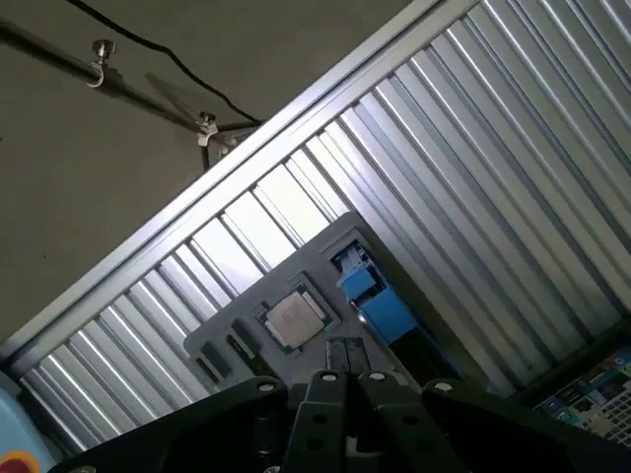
What depth does the camera see the spot at [405, 400] at?
A: 4.1 in
B: 8.0 in
C: 2.1 in
D: 15.8 in
A

What depth does the camera see the spot at [579, 410] at?
A: 12.8 in
B: 4.8 in
C: 7.8 in
D: 21.0 in
A

What depth does the camera see the spot at [71, 303] at?
A: 8.6 in
B: 14.7 in
B

What depth does the camera see the spot at [385, 36] at?
A: 13.4 in
B: 6.3 in
C: 2.9 in
D: 28.8 in
A

What depth does the camera see the spot at [277, 208] at?
A: 5.8 in
B: 9.1 in
C: 22.1 in
D: 14.2 in
D

